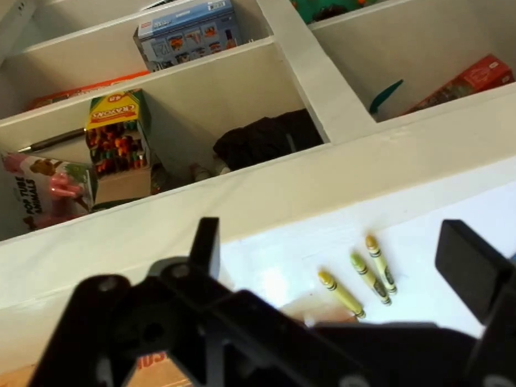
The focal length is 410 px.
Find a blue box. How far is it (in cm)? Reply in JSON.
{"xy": [192, 40], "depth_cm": 79.9}
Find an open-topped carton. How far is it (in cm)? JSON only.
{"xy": [115, 109], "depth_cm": 56.8}
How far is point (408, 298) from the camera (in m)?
0.363
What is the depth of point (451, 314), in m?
0.399
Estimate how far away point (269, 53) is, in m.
0.605
